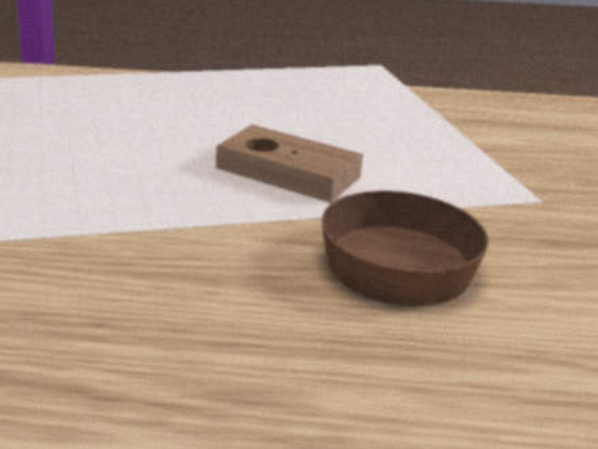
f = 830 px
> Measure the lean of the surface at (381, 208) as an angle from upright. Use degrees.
13
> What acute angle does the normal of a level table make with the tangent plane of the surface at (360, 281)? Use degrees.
14
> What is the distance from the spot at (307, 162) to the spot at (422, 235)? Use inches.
3.1
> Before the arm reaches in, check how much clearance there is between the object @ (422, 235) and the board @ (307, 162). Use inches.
1.1
